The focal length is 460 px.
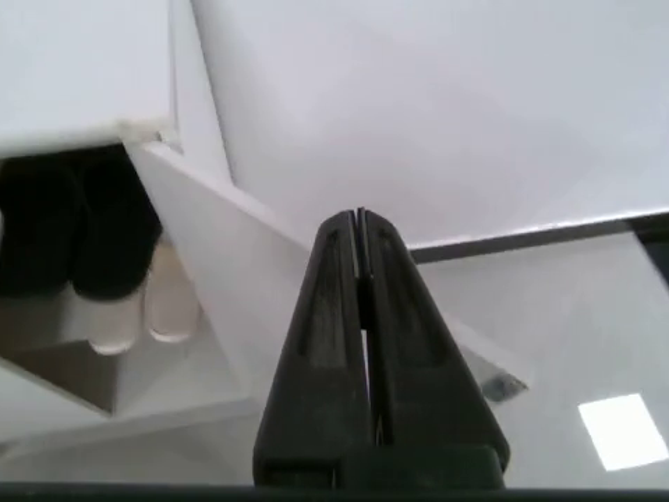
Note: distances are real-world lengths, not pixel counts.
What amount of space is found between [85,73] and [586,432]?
1.17 meters

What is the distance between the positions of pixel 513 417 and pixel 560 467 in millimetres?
137

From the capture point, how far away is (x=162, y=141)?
0.30 metres

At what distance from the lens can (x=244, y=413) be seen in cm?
98.4

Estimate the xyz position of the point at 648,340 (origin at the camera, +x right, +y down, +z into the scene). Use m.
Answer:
(0.777, 0.223, 1.135)

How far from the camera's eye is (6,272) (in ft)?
1.55

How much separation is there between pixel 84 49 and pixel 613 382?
4.034 feet

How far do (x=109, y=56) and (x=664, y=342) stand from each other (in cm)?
132.1

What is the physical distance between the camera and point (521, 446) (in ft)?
3.33

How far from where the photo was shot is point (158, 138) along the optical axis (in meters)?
0.30

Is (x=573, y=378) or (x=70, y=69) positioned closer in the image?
(x=70, y=69)

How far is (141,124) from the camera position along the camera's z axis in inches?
11.75

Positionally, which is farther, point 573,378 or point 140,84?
point 573,378

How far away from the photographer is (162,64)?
0.32m

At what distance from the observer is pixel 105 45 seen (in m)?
0.33

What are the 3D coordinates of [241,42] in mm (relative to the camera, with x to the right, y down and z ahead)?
(-125, -280, 608)
